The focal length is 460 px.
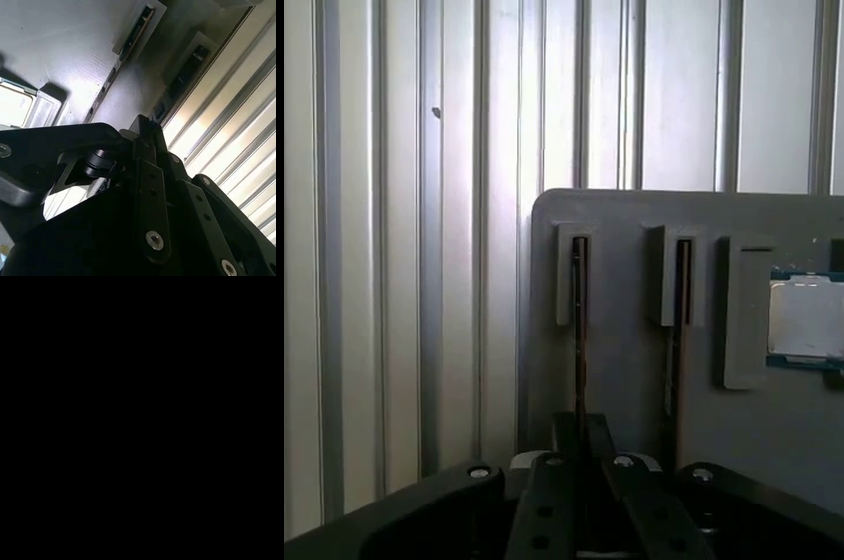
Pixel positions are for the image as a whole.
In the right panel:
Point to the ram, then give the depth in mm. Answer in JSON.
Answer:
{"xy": [579, 316], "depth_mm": 168}

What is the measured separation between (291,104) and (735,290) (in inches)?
7.28

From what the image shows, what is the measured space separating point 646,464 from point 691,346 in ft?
0.238

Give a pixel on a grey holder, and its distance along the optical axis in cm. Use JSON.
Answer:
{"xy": [628, 350], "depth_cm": 18.1}

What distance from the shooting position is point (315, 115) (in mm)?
176

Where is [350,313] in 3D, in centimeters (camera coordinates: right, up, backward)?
(-8.5, -1.3, -18.1)

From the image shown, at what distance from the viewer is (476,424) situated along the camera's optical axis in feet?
0.612

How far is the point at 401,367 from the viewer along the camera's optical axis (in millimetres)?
183

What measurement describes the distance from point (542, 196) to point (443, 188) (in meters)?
0.040

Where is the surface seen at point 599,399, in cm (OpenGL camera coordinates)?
(1.4, -4.7, -18.1)

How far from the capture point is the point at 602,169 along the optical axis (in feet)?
0.607

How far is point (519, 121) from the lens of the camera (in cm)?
18.2

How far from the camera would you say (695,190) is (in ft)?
0.616

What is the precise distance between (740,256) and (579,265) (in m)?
0.062

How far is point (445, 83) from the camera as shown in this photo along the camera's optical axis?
180 millimetres

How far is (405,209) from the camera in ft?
0.592

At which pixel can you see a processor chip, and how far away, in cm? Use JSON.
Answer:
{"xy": [812, 318], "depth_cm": 17.6}
